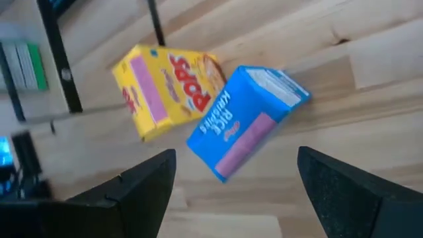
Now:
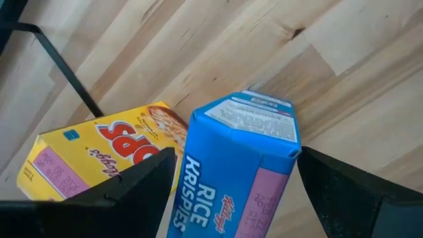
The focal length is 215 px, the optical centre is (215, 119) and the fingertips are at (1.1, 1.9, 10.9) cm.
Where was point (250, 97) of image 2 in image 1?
[280, 75]
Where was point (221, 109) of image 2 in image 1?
[256, 72]
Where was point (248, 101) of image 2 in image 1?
[277, 77]
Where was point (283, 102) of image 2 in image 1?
[304, 90]
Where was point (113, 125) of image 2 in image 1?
[178, 58]
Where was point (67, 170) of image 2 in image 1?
[147, 73]
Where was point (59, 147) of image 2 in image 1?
[146, 58]
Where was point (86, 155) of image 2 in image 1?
[159, 69]
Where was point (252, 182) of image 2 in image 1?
[255, 119]
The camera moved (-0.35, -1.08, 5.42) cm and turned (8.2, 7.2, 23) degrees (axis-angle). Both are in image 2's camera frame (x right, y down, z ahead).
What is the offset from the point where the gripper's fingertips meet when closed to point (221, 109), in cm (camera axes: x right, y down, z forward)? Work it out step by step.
In image 1: (256, 72)
Lens distortion: small
Without the rotation = (256, 72) rotated by (-8.2, -7.2, -23) degrees = (214, 97)
Shift in y = 97 - 109 = -12 px
Pixels from centre = 97 - 119 = -22 px
Depth = (focal length * move down - pixels from centre * move ahead) / shift = (215 * (-1.08) - (-22) * 5.42) / (-12) = (-232.2 - (-119.24)) / (-12) = -112.96 / (-12) = 9.4 cm
Right of the camera = (x - centre x) * depth / focal length = (221 - 215) * 9.4 / 215 = 0.3 cm
Down from the camera = (y - centre y) * depth / focal length = (109 - 119) * 9.4 / 215 = -0.4 cm
From the fingertips = (right, down, depth) - fingertips = (0.3, -0.4, 9.4) - (1.1, 1.9, 10.9) = (-0.8, -2.3, -1.5) cm
Is that point where the fingertips would close? no
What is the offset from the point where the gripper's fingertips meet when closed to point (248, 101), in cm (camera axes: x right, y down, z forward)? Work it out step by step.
In image 1: (277, 77)
Lens distortion: small, but the point shifts too little to triangulate reliably
Estimated depth: about 12.9 cm
Right of the camera = (x - centre x) * depth / focal length = (248 - 215) * 12.9 / 215 = 2.0 cm
Down from the camera = (y - centre y) * depth / focal length = (101 - 119) * 12.9 / 215 = -1.1 cm
From the fingertips = (right, down, depth) - fingertips = (2.0, -1.1, 12.9) - (1.1, 1.9, 10.9) = (0.9, -3.0, 2.0) cm
Is that point where the fingertips would close? no
